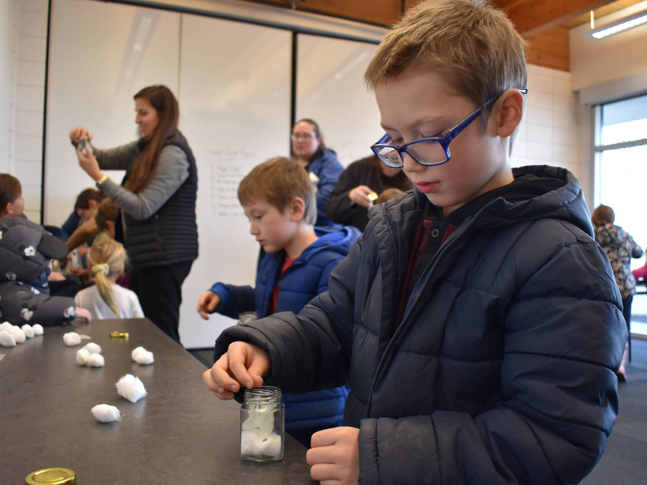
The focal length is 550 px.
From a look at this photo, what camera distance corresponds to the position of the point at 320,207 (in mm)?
3276

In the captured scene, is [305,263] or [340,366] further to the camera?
[305,263]

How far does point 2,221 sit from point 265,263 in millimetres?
856

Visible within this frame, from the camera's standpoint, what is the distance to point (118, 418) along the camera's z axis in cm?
81

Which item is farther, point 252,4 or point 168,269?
point 252,4

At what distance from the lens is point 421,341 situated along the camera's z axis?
2.51 ft

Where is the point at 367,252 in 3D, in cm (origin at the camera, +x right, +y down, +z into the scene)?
(8, 2, 96)

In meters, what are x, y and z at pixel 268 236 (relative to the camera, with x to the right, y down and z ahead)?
(-0.17, -0.02, 1.72)

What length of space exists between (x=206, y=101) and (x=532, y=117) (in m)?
3.95

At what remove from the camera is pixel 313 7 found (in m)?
5.28

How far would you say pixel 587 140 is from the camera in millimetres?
6825

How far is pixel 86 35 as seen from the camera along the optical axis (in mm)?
4449

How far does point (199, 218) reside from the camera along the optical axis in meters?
4.82

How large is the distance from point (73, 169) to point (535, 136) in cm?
510

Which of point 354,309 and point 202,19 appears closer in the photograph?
point 354,309

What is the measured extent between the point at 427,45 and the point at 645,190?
657 cm

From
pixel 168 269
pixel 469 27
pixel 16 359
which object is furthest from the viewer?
pixel 168 269

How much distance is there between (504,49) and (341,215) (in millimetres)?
2183

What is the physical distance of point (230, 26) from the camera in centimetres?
493

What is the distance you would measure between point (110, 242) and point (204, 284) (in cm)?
206

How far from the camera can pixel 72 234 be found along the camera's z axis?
3840 millimetres

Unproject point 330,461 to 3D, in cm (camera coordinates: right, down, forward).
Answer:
(1, 25, 62)

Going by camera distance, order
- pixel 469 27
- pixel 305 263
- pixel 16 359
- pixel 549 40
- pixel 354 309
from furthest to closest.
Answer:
1. pixel 549 40
2. pixel 305 263
3. pixel 16 359
4. pixel 354 309
5. pixel 469 27
